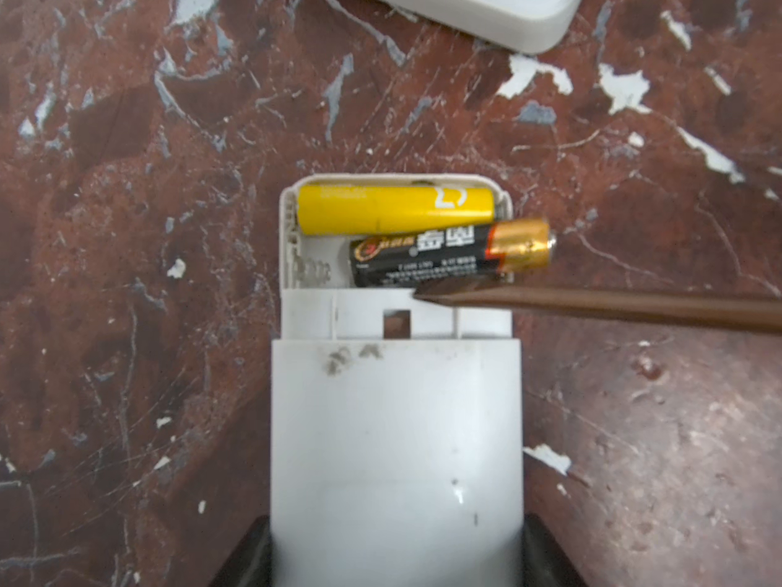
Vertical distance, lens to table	10.6 cm
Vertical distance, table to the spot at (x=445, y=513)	2.2 cm
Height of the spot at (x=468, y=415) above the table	2.0 cm
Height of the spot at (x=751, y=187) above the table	0.0 cm
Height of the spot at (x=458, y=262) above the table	1.8 cm
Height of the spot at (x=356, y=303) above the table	2.0 cm
